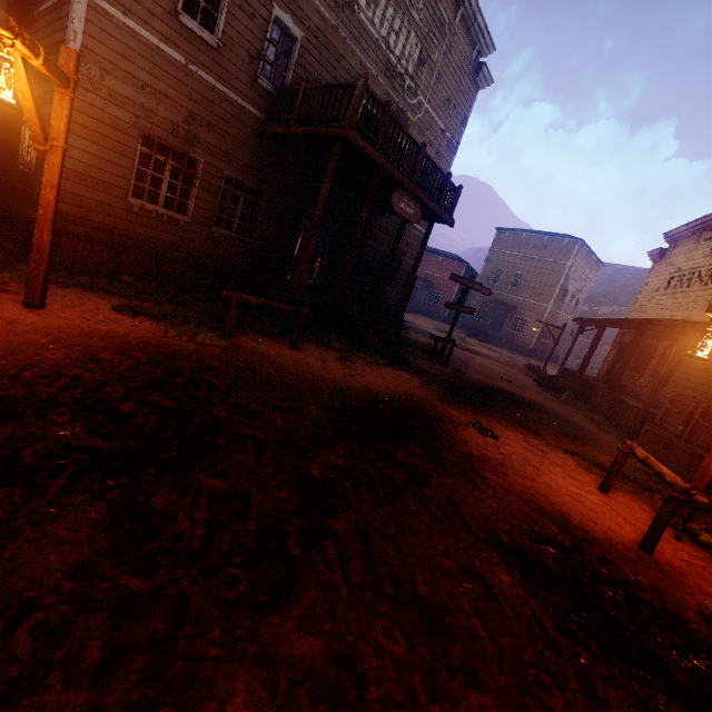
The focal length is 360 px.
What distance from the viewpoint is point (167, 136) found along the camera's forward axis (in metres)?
8.00

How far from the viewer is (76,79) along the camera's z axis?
453 cm

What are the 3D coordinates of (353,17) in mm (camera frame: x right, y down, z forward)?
(-80, -9746, 10242)

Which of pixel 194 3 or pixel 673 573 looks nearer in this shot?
pixel 673 573

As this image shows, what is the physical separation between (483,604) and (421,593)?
51 centimetres

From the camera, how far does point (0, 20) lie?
3.16 meters

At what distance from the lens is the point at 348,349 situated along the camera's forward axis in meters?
9.58

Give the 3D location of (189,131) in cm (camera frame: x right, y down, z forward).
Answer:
(-387, -521, 828)

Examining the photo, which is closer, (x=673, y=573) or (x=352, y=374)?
(x=673, y=573)

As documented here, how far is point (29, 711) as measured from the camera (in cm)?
135

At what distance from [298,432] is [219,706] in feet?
8.97

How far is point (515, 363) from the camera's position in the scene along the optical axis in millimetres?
23875

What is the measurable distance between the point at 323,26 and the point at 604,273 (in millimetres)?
79638

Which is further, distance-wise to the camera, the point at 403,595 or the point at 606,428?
the point at 606,428

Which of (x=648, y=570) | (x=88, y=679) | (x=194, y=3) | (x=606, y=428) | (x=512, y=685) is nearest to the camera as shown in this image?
(x=88, y=679)

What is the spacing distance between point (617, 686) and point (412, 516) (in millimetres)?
1695

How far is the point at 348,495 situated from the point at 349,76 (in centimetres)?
1246

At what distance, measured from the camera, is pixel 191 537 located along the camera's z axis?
2311mm

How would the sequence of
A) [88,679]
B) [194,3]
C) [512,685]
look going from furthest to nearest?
[194,3], [512,685], [88,679]

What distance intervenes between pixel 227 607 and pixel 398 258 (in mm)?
15914

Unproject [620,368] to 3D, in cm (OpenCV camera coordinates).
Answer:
(998, 48, 1345)

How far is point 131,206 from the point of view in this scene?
8008 mm

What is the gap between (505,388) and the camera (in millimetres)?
12289
